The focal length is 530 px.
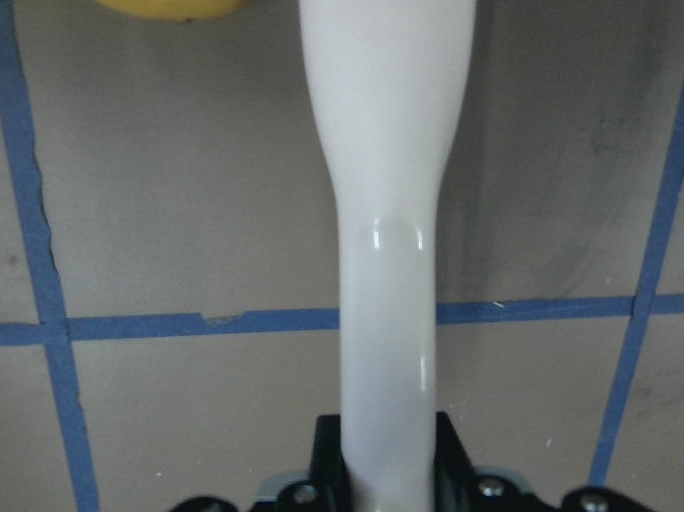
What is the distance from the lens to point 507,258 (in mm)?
216

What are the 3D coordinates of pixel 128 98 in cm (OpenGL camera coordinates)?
(-7.0, 5.2, -17.5)

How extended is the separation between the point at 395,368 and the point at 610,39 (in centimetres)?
14.7

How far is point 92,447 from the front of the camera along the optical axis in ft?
0.73

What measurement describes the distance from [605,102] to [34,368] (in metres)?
0.24

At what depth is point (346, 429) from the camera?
0.433 ft

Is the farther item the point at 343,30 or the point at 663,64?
the point at 663,64

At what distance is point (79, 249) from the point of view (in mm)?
191

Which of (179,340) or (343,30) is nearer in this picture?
(343,30)

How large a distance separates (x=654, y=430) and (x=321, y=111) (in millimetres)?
242

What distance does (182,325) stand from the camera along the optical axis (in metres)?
0.21

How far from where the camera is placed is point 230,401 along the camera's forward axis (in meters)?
0.22

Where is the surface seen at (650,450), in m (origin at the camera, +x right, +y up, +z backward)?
(0.156, -0.099, -0.268)

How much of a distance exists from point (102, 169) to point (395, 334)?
0.12 meters

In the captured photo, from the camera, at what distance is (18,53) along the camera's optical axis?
0.17 meters

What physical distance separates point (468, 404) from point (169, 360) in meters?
0.13

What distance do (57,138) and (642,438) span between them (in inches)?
11.44

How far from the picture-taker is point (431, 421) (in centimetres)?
13.2

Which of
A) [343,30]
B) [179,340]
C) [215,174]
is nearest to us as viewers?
[343,30]

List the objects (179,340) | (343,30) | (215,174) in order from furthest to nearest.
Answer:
1. (179,340)
2. (215,174)
3. (343,30)

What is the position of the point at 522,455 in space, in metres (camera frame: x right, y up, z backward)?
(0.087, -0.097, -0.257)

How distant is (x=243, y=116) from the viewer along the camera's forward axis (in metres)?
0.18

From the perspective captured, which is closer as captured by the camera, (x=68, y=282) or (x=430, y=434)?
(x=430, y=434)
